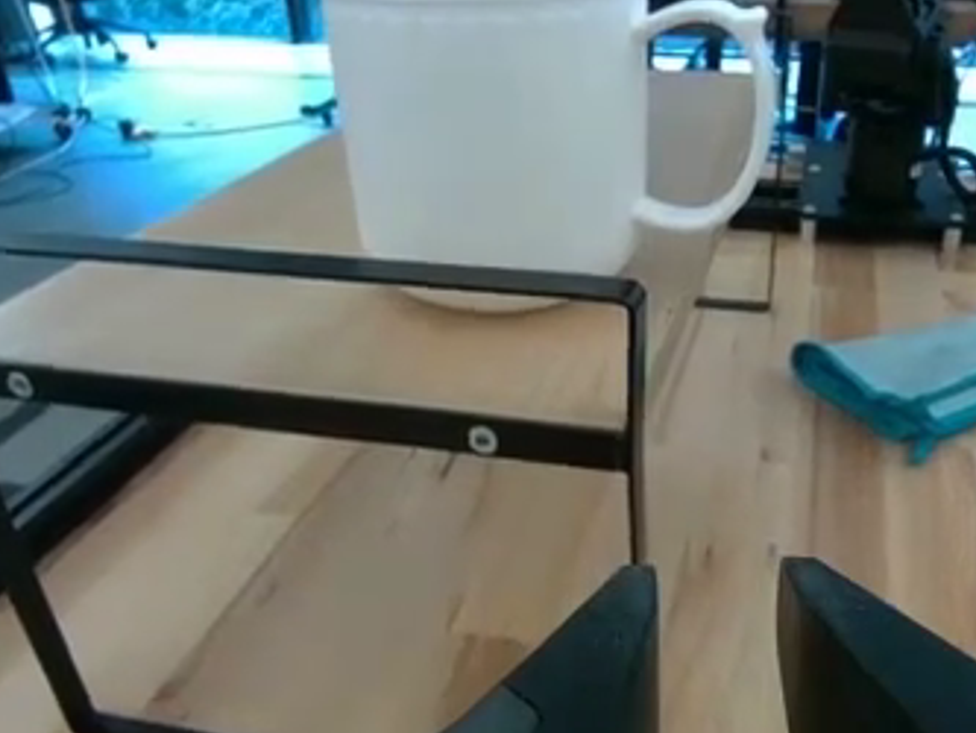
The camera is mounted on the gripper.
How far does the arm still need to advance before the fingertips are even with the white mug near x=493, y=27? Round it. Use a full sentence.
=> Ignoring sideways offset, the white mug near x=493, y=27 is ahead of the fingertips along the approach axis by 14 cm.
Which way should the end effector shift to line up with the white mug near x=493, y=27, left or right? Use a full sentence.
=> Measured against the claw, the white mug near x=493, y=27 lies left.
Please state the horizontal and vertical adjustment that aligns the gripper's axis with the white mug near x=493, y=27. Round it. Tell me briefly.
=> Move the gripper 4 cm left and 7 cm up.
